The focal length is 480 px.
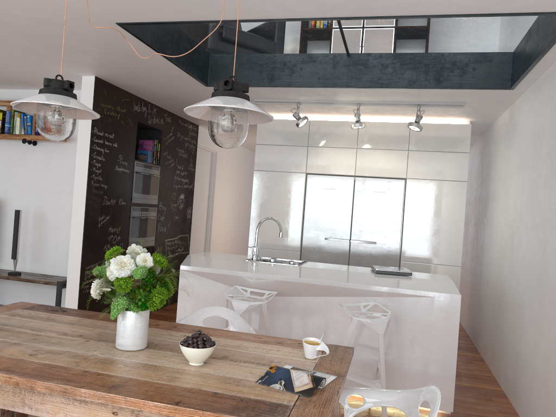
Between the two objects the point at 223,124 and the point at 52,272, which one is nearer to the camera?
the point at 223,124

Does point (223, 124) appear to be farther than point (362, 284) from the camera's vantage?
No

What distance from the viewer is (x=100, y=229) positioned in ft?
15.7

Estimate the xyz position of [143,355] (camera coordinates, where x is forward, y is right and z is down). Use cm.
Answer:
(196, -55, 60)

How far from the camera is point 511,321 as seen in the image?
12.9ft

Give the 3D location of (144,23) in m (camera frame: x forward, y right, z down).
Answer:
(3.08, -0.86, -1.19)

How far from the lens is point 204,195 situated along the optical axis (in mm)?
7586

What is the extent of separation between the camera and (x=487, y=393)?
155 inches

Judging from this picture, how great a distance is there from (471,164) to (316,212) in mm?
2661

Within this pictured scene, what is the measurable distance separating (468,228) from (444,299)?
355 centimetres

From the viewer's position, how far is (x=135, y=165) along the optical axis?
533 centimetres

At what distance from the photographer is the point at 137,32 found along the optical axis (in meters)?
3.33

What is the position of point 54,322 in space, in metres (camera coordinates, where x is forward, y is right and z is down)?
(2.37, -1.10, 0.56)

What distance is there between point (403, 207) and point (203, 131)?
326 centimetres

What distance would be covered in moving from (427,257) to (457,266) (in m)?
0.33

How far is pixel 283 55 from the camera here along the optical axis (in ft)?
14.5

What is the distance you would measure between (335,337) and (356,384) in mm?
366

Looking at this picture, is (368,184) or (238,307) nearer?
(238,307)

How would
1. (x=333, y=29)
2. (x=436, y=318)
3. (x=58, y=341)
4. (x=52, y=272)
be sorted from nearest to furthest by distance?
1. (x=58, y=341)
2. (x=436, y=318)
3. (x=333, y=29)
4. (x=52, y=272)

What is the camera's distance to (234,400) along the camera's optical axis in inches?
61.9

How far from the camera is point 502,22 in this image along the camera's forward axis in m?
3.40

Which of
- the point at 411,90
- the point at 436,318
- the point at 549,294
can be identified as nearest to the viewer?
the point at 549,294

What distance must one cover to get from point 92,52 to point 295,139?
2.50 metres
